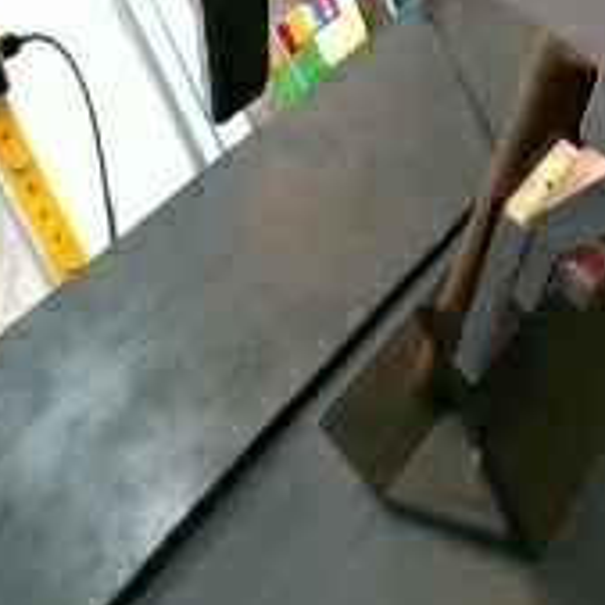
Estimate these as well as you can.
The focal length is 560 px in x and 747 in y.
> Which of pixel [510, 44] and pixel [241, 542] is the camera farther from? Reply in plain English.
Between pixel [510, 44] and pixel [241, 542], the object deeper in the scene is pixel [510, 44].
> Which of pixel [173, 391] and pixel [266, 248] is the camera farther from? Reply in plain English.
Between pixel [173, 391] and pixel [266, 248], the object deeper in the scene is pixel [266, 248].
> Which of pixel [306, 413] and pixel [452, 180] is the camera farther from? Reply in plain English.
Between pixel [306, 413] and pixel [452, 180], the object deeper in the scene is pixel [452, 180].
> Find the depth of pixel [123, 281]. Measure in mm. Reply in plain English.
The camera is separated from pixel [123, 281] by 453 millimetres.
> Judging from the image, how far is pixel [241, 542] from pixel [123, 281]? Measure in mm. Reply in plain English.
The 3D distance between pixel [241, 542] and pixel [123, 281] comes to 214 millimetres.
